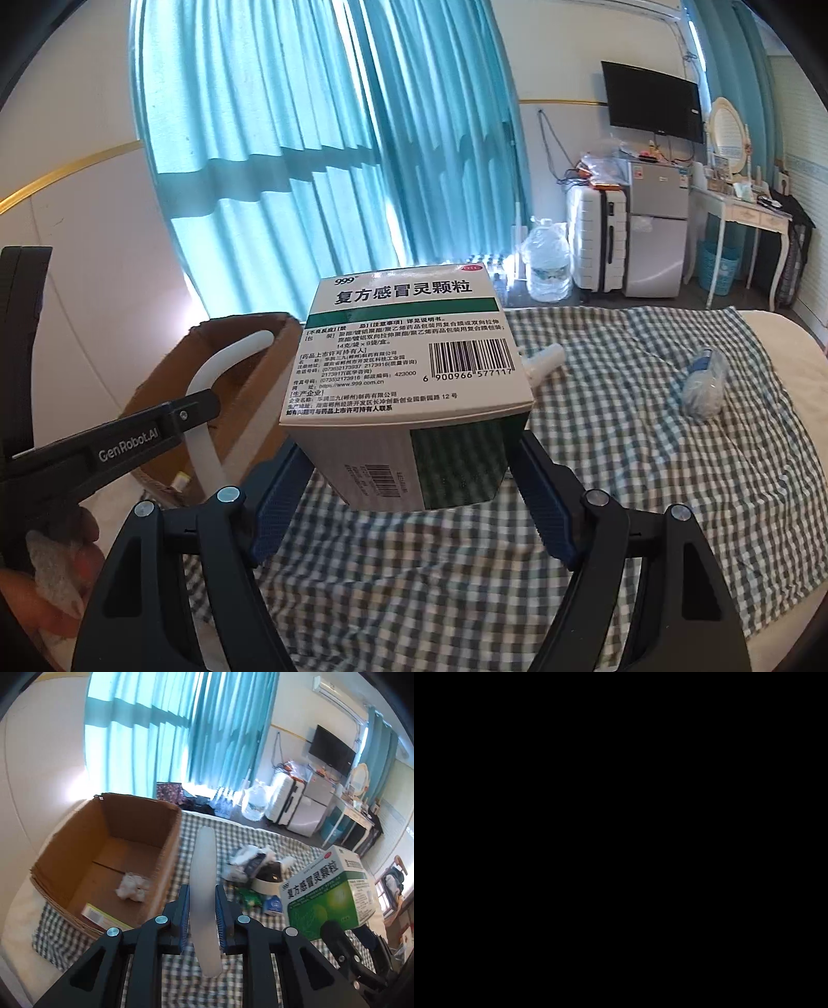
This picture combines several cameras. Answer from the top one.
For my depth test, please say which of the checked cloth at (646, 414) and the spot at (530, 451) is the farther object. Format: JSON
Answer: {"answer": "checked cloth at (646, 414)"}
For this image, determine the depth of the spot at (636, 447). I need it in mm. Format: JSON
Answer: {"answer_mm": 277}
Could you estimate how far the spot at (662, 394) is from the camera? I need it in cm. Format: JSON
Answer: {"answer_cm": 32.5}
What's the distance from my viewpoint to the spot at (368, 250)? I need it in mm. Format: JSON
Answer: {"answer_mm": 1831}
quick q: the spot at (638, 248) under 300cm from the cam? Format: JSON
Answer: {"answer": true}
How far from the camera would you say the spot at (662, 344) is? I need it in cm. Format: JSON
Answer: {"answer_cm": 38.2}
